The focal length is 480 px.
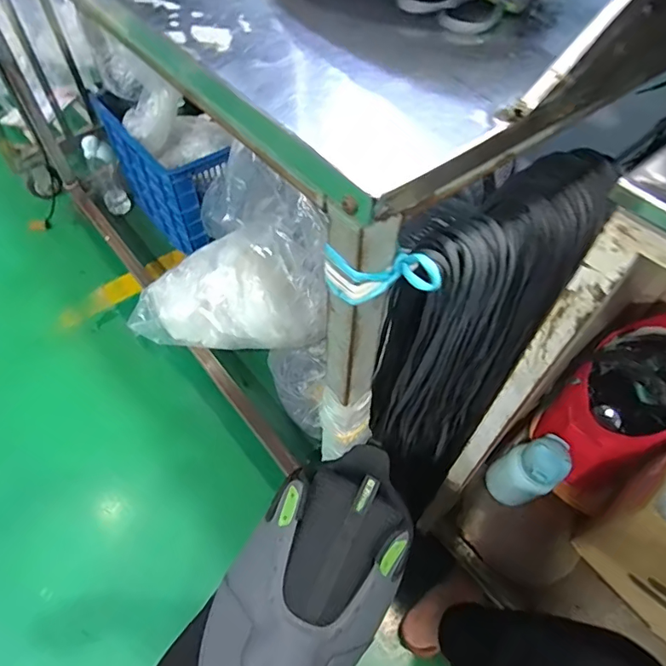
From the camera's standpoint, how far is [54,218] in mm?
1349

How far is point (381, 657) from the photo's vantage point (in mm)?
807

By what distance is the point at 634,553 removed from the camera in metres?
0.659

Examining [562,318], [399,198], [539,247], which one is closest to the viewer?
[399,198]

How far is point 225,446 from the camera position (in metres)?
1.030

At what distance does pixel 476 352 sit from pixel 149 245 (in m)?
1.301

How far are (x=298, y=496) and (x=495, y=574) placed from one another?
0.507 metres

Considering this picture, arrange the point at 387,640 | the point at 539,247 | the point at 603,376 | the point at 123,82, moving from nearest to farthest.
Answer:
the point at 539,247, the point at 603,376, the point at 387,640, the point at 123,82

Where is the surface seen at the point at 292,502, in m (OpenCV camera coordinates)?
(-0.037, 0.156, 0.441)

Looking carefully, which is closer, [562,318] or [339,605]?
[562,318]

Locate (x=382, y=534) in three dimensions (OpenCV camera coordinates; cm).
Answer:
(4.6, 18.6, 44.2)

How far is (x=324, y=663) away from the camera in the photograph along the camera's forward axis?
41.3 centimetres

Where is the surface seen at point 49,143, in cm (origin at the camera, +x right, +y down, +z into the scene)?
(-74.2, -49.6, 125.6)

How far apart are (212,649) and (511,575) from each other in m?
0.555

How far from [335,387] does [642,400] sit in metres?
0.486

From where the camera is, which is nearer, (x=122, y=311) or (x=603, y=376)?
(x=603, y=376)

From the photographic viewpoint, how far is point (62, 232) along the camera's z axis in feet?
4.422

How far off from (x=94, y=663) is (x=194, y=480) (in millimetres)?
337

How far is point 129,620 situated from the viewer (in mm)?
857

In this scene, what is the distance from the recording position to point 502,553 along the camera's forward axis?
800mm

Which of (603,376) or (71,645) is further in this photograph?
(71,645)

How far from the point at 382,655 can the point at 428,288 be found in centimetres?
78.3

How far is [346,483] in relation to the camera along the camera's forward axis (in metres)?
0.464
